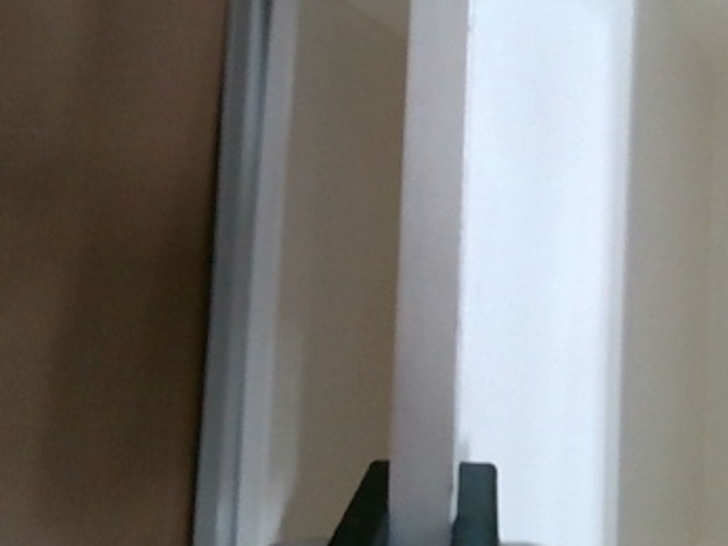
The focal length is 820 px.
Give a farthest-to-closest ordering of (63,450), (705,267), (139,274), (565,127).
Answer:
(705,267) → (139,274) → (63,450) → (565,127)

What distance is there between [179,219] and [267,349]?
0.191 ft

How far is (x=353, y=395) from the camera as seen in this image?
36.2 centimetres

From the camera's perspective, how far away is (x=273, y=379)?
1.050ft

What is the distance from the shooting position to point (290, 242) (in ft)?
1.054

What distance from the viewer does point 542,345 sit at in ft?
0.699

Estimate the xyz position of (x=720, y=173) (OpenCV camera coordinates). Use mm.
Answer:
(156, -43, 337)

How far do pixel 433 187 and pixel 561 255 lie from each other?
0.100 metres

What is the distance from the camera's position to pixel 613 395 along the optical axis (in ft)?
0.846

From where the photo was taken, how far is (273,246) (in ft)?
1.037

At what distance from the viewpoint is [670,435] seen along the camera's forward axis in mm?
308

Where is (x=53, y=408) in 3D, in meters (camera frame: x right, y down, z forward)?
(-0.095, 0.041, 0.268)

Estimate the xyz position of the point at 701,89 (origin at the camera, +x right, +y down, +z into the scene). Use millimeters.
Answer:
(142, -77, 324)

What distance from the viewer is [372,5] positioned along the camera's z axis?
342mm

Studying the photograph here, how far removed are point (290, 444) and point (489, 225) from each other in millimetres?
174

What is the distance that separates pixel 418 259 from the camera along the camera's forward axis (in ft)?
0.431

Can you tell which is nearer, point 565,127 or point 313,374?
point 565,127

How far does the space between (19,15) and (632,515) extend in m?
0.251

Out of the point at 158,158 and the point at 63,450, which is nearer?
the point at 63,450

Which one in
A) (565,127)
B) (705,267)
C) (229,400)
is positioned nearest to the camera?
(565,127)

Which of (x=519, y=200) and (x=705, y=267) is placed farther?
(x=705, y=267)

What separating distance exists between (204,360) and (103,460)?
2.10 inches

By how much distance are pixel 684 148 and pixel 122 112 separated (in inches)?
8.21
